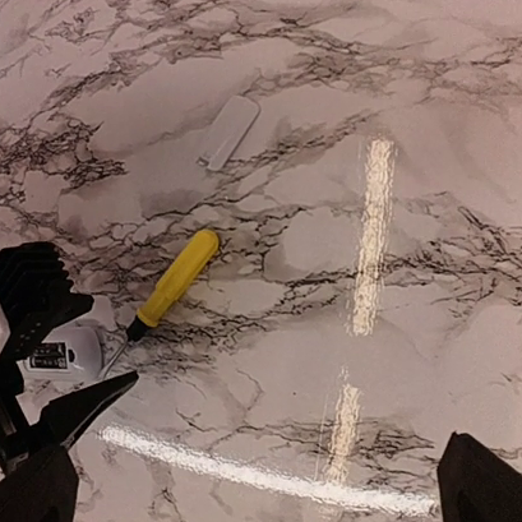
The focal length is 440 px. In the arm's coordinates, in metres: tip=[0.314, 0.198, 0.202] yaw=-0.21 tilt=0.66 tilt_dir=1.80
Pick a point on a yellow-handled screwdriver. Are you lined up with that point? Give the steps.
Yellow-handled screwdriver: pixel (175, 282)
Spot straight below the gripper: (346, 361)
Offset right in the image: about -0.114 m
Offset up in the image: about 0.053 m
Image right, in the arm's axes = (cos(yaw), sin(yaw)) = (cos(-0.21), sin(-0.21)) = (0.978, -0.208)
Image up, in the arm's axes = (-sin(yaw), cos(yaw)) = (0.208, 0.978)
Move = offset right * image right + offset up * image up = -0.114 * (0.978, -0.208) + 0.053 * (0.208, 0.978) = (-0.100, 0.076) m
Goal = tip + move = (0.314, 0.198) + (-0.100, 0.076) = (0.214, 0.274) m
Distance to move = sqrt((-0.100)^2 + 0.076^2) = 0.126 m
Lined up (within 0.02 m)? 0.126 >= 0.02, so no
